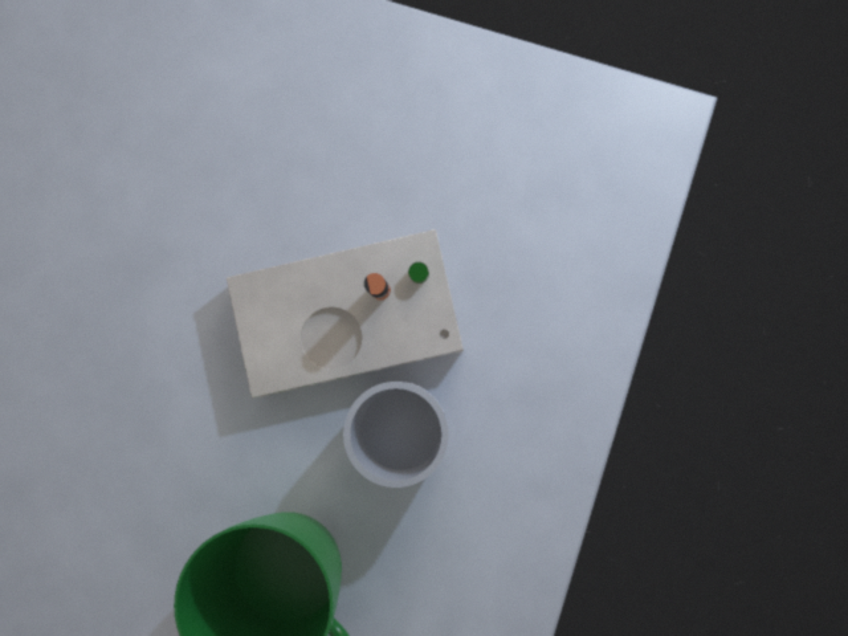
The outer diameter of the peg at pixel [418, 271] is 1.3 cm.
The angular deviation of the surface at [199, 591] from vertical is 4°.
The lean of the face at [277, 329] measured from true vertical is 90°.
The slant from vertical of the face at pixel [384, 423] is 90°.
